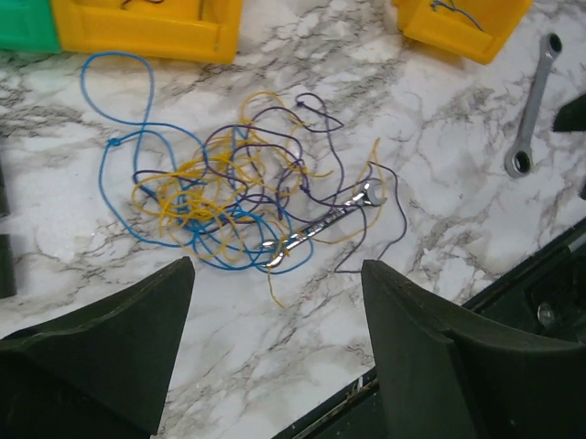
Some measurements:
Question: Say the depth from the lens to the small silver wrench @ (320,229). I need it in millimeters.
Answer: It's 330 mm away.

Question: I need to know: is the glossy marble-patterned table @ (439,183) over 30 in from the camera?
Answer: No

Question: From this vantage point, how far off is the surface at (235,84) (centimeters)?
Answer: Roughly 31.5 cm from the viewpoint.

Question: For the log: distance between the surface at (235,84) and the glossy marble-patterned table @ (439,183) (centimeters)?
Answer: Just about 24.0 cm.

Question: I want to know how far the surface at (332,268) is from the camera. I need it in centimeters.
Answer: It's about 33.3 cm away.

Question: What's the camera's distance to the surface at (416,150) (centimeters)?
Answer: Around 38.7 cm.

